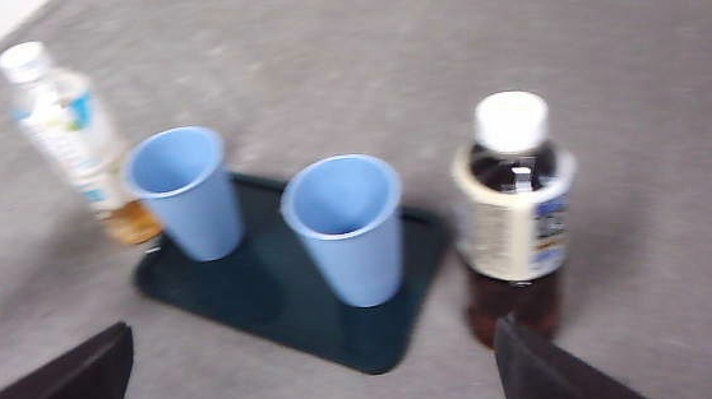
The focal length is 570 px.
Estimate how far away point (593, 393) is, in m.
0.09
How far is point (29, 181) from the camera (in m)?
0.69
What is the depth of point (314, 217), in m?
0.46
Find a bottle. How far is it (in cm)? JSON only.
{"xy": [64, 119], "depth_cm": 48.0}
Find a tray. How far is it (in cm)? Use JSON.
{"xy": [266, 291], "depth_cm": 50.4}
